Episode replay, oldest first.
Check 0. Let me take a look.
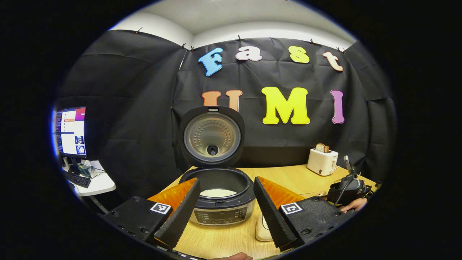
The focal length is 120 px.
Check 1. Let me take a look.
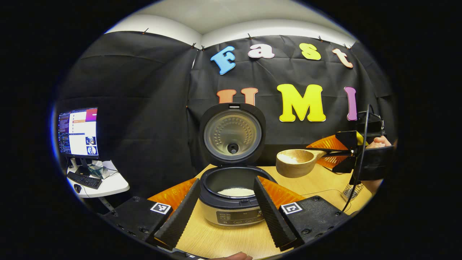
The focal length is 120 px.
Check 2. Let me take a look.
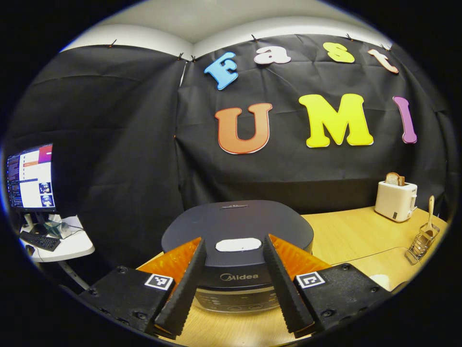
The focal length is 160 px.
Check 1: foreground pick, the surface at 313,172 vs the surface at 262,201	The surface at 262,201.
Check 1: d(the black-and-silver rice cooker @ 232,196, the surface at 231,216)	5.3 centimetres.
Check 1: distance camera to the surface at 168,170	77.7 centimetres.
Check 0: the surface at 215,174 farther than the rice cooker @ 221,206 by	17.8 centimetres.
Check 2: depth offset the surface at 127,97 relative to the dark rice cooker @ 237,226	43.9 centimetres.
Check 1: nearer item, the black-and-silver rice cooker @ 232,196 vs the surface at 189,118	The black-and-silver rice cooker @ 232,196.
